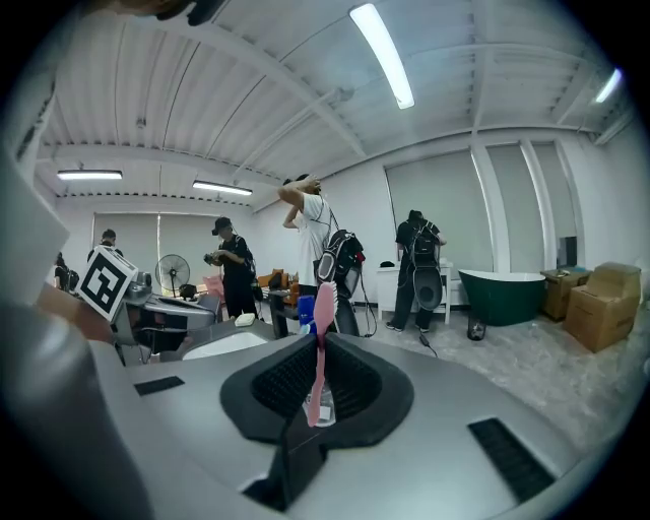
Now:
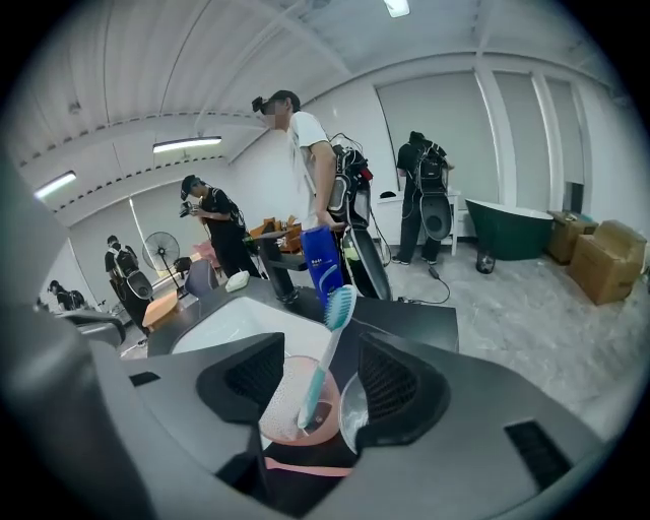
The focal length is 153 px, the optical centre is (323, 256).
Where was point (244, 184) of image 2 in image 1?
[263, 233]
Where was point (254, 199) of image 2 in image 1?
[268, 248]
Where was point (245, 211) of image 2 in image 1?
[257, 260]
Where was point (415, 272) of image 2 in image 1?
[407, 339]
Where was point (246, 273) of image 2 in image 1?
[252, 315]
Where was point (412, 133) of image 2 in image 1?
[411, 212]
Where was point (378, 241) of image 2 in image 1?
[375, 305]
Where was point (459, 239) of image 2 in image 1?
[453, 307]
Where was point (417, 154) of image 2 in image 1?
[413, 232]
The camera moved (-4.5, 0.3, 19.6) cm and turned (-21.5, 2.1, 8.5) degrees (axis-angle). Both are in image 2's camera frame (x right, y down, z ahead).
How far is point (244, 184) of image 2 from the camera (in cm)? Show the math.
Same point in image 1: (263, 233)
Lens distortion: too large to triangulate
Depth ≈ 364.4 cm
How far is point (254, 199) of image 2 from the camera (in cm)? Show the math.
Same point in image 1: (268, 248)
Lens distortion: small
Corrected for the turn = (268, 248) rotated by (21.5, -2.1, -8.5) degrees = (251, 196)
Disparity in x = 251 - 254 = -3 px, too small to triangulate
Depth ≈ 370.1 cm
